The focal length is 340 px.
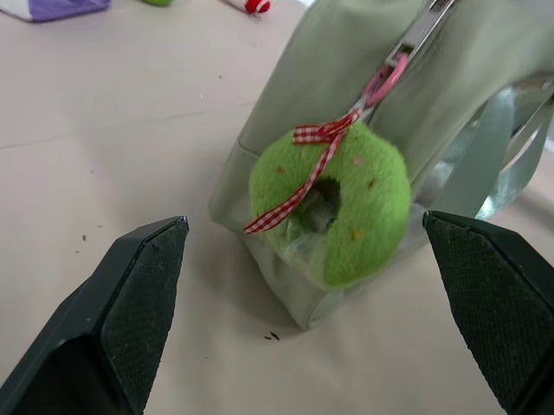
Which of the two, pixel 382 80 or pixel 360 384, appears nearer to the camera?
pixel 382 80

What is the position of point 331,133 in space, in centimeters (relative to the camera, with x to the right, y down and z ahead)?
(1.9, -2.7, 12.4)

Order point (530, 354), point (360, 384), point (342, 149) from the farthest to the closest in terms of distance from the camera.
point (360, 384) → point (342, 149) → point (530, 354)

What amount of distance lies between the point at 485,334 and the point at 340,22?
0.12m

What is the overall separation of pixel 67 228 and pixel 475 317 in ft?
0.65

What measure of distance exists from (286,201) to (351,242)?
0.03 metres

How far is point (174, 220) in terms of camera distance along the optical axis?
0.315 ft

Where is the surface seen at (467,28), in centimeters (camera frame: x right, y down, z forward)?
(7.2, -6.8, 12.7)

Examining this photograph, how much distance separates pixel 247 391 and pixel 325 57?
150mm

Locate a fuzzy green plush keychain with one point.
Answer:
[333, 203]

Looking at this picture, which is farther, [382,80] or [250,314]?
[250,314]

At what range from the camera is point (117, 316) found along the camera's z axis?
2.39 inches

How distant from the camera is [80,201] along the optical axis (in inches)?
8.01

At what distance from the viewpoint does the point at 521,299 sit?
63 mm

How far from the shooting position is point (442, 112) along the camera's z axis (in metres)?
0.13

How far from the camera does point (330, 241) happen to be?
12.1 centimetres

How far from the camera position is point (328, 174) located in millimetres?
126

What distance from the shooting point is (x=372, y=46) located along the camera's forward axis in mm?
133
